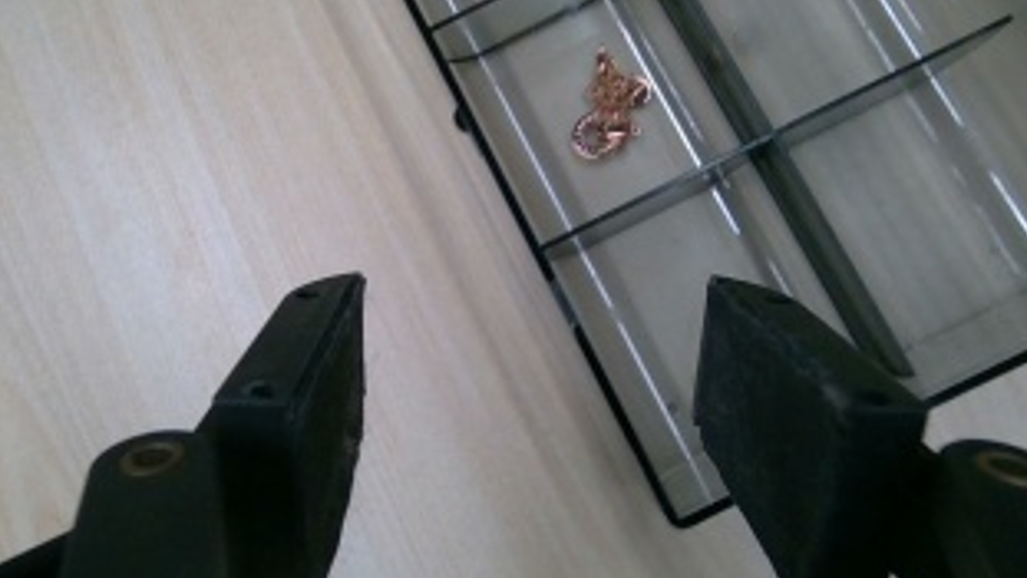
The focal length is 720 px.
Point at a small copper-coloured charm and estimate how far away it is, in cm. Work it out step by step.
Pixel: (602, 107)
Endpoints: (596, 160), (623, 75)
Apparent span = sqrt((623 - 596)^2 + (160 - 75)^2) = 89 px
True span ≈ 2.4 cm
Depth = focal length * true span / apparent span = 720 * 2.4 / 89 = 19.4 cm
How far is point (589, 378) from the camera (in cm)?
18.1
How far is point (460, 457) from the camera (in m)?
0.18
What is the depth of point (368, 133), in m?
0.20
